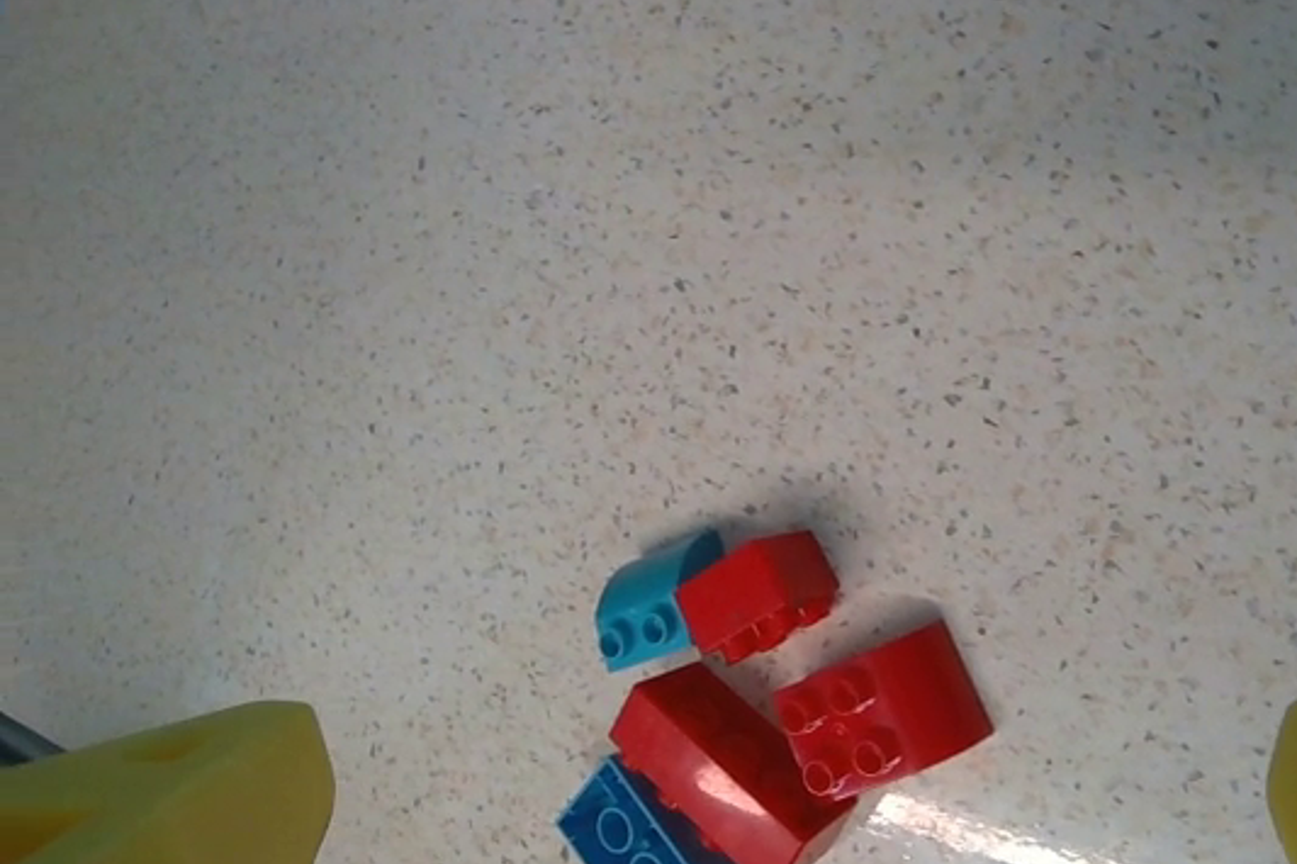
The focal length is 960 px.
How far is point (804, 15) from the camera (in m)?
0.28
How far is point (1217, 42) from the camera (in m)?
0.23
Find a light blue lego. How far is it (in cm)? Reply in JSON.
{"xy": [641, 626], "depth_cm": 26.4}
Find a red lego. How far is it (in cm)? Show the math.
Location: (884, 714)
Endpoints: (795, 752), (970, 678)
Size in the image = √((970 - 795)² + (752 - 678)²) = 190 px
True size ≈ 5.0 cm
Depth = focal length · true size / size in the image = 960 · 5.0 / 190 = 25.3 cm
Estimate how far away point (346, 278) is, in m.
0.39
